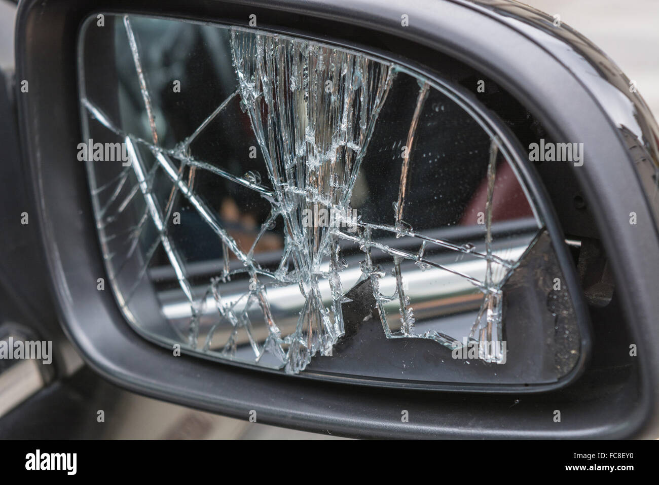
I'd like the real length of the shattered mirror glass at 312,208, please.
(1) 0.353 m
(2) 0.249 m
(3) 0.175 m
3
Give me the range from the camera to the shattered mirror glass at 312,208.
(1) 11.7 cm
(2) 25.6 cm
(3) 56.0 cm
2
